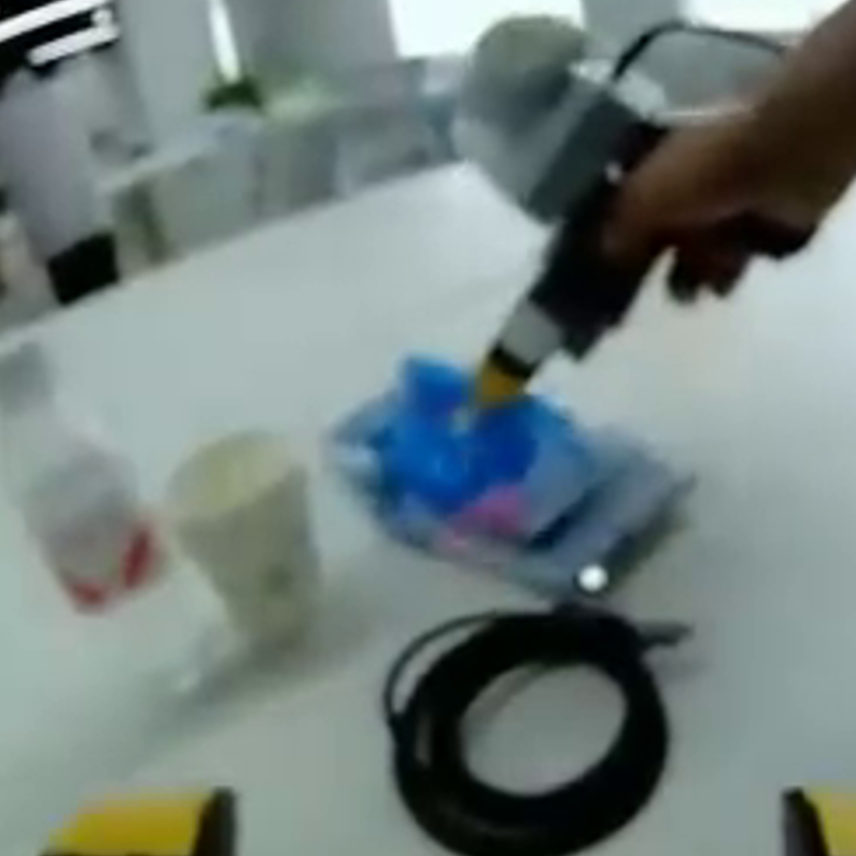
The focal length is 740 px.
**Question:** Putting the paper cup @ [239, 515] into the spot the blue tissue pack @ [532, 497] currently occupies means moving it which way in the image, left or right?
**Answer:** right

**Question:** If the blue tissue pack @ [532, 497] and the paper cup @ [239, 515] were both pushed rightward across the camera's view, which of the blue tissue pack @ [532, 497] or the paper cup @ [239, 515] would be in the lead?
**Answer:** the blue tissue pack

